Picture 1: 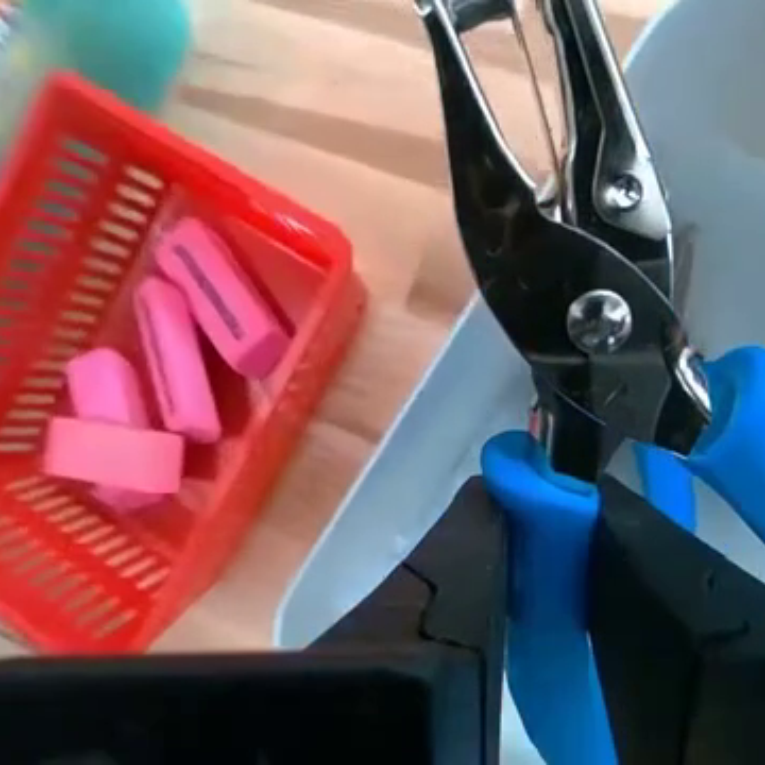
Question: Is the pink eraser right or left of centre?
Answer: left

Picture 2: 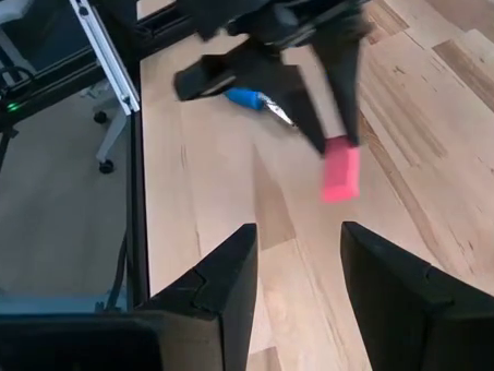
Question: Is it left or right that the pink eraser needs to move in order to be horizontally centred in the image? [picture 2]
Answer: left

